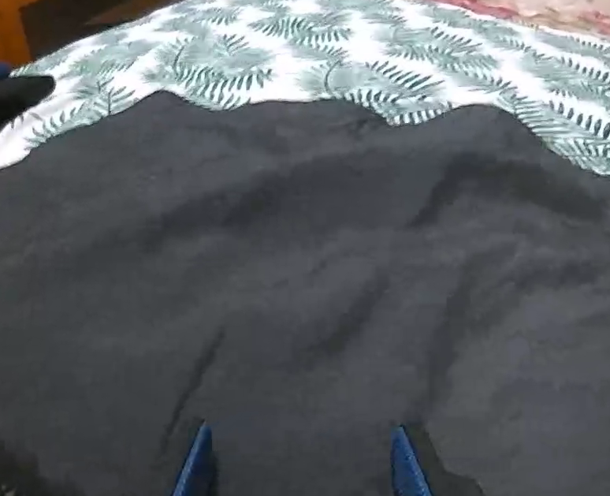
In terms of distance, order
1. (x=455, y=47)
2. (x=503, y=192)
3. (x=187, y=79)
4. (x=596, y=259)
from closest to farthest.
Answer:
1. (x=596, y=259)
2. (x=503, y=192)
3. (x=187, y=79)
4. (x=455, y=47)

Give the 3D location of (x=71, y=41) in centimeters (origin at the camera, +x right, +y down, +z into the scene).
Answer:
(-73.3, -68.1, 132.5)

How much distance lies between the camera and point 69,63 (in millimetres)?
663

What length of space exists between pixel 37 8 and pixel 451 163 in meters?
1.426

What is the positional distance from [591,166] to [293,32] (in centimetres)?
45.8

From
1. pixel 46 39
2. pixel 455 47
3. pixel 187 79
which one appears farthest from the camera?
pixel 46 39

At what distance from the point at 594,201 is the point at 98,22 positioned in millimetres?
1517

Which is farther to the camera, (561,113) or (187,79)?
(187,79)

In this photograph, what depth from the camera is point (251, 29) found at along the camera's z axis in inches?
25.29

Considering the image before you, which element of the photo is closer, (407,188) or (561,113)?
(407,188)

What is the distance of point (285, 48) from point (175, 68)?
0.147m

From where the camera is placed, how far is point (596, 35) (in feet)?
2.547

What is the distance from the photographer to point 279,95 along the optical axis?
1.544 feet

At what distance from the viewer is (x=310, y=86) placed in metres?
0.488

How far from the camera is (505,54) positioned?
0.603 metres

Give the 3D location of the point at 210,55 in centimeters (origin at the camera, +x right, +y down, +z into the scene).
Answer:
(-11.9, -24.8, 58.0)

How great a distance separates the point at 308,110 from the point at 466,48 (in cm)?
37.8

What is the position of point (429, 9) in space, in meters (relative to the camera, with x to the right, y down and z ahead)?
(0.226, -0.444, 0.800)

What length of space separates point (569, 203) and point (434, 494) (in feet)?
0.694

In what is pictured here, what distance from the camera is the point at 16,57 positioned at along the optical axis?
3.627ft

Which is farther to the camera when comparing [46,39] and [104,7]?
[104,7]

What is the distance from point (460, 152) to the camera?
248 mm

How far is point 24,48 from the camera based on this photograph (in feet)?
3.689
